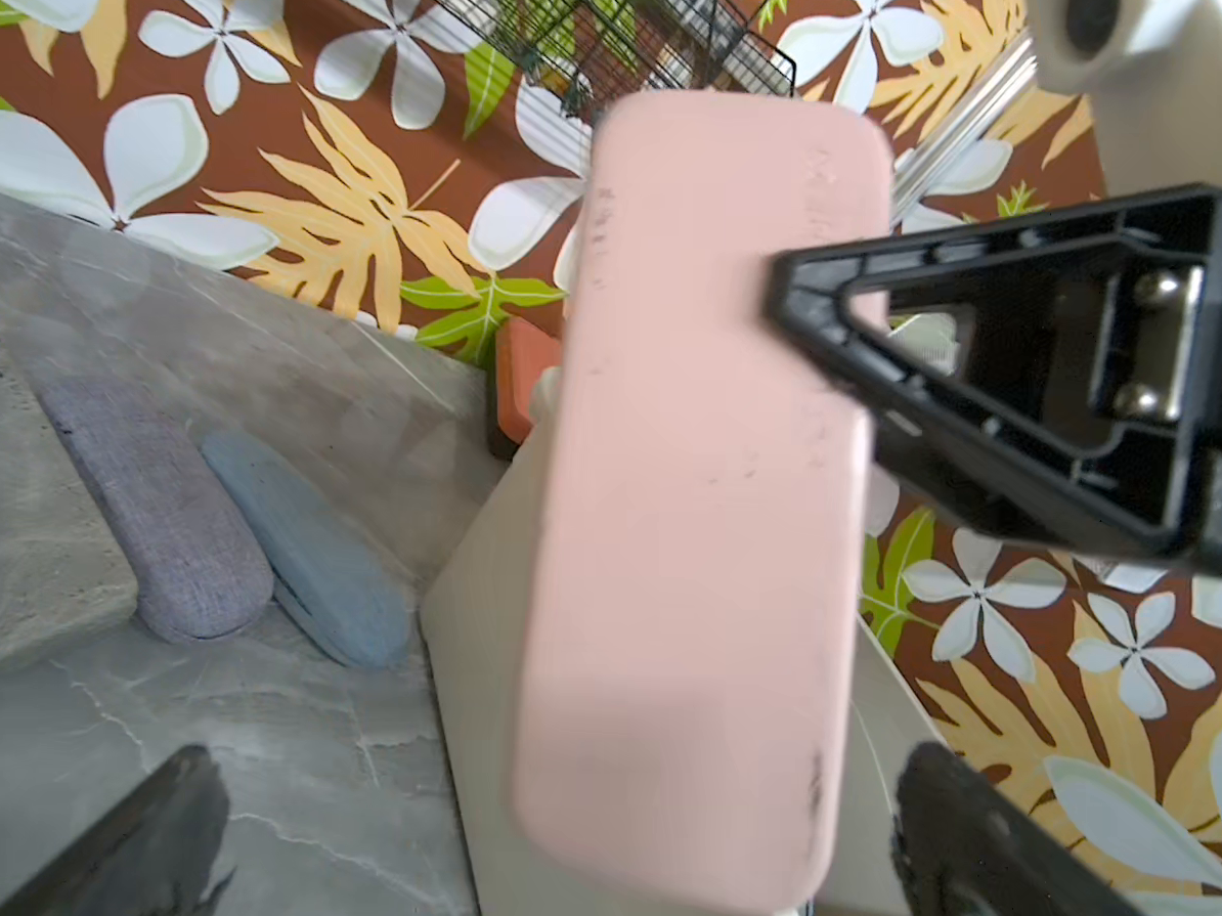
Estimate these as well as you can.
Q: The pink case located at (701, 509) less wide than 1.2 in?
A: No.
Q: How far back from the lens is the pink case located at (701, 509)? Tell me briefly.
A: About 5.7 in.
